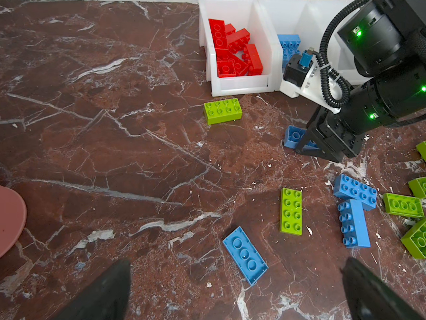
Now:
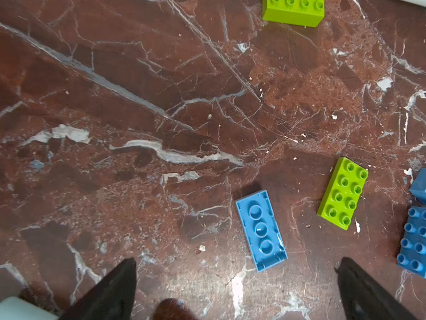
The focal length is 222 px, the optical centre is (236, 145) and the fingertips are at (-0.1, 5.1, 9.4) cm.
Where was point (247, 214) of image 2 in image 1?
[232, 247]
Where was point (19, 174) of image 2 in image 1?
[68, 276]
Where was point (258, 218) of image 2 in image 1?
[241, 247]
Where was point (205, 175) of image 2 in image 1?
[197, 231]
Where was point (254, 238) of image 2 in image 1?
[242, 262]
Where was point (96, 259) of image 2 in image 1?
out of view
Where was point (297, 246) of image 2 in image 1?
[274, 258]
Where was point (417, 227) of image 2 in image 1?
[344, 215]
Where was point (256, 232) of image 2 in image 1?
[242, 257]
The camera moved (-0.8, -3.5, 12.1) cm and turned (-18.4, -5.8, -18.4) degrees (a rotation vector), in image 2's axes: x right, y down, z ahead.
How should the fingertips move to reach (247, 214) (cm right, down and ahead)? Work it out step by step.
Same point in image 1: (232, 247)
Lens distortion: small, but non-square pixels can throw off triangulation
Depth ~ 21.3 cm
Right of the camera ~ 1.0 cm
Down from the camera ~ 6.2 cm
Offset = (right, down, depth) - fingertips = (1.0, 6.2, 21.3) - (-0.1, 5.1, 9.4) = (1.1, 1.1, 11.9) cm
Is that point where the fingertips would close? no
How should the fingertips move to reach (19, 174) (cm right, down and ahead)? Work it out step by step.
Same point in image 1: (68, 276)
Lens distortion: small
Without the rotation = (68, 276) rotated by (18.4, 5.8, 18.4) degrees = (96, 143)
Parallax in x = 96 - 19 = 77 px
Pixels from centre = 96 - 236 = -140 px
Depth = (focal length * move right - pixels from centre * move ahead) / parallax = (222 * (-0.8) - (-140) * 12.1) / 77 = (-177.6 - (-1694)) / 77 = 1516.4 / 77 = 19.7 cm
Right of the camera ~ -19.4 cm
Down from the camera ~ 2.3 cm
Offset = (right, down, depth) - fingertips = (-19.4, 2.3, 19.7) - (-0.1, 5.1, 9.4) = (-19.3, -2.8, 10.3) cm
Is that point where the fingertips would close? no
